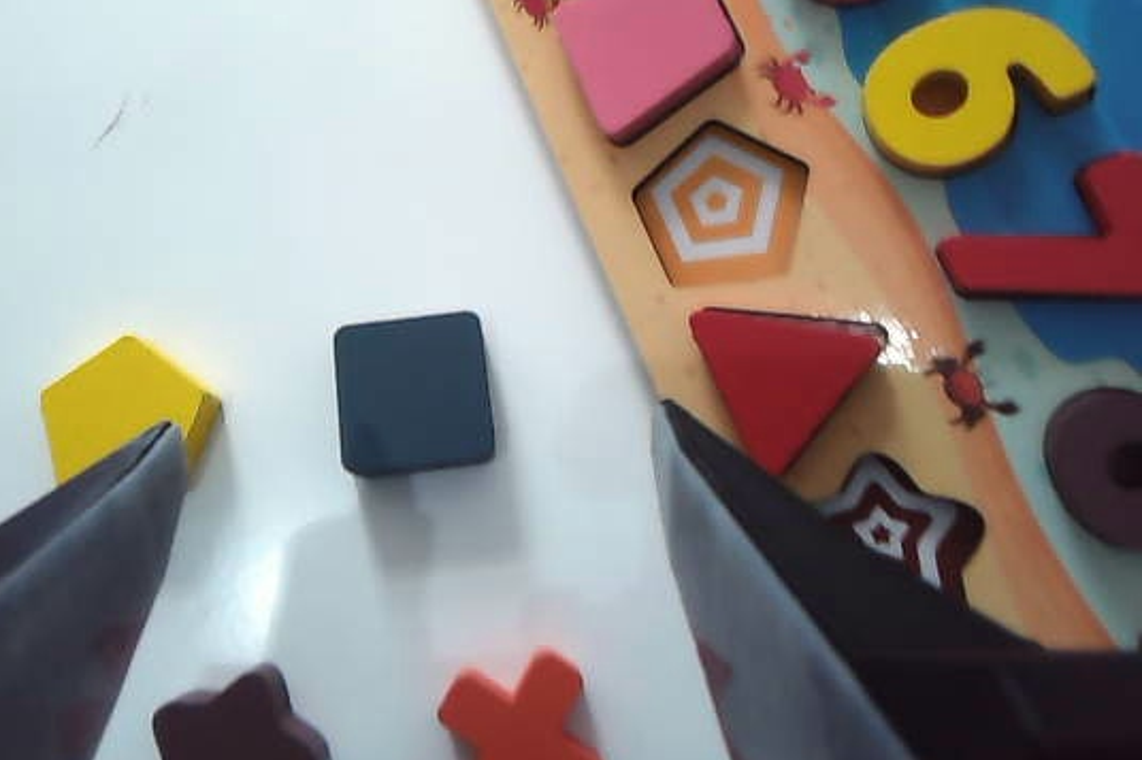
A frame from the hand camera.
Q1. I'd like to know the width of the cube at pixel x=414, y=392. No need to be exact. Answer in a sentence.
A1. It's about 0.03 m across.

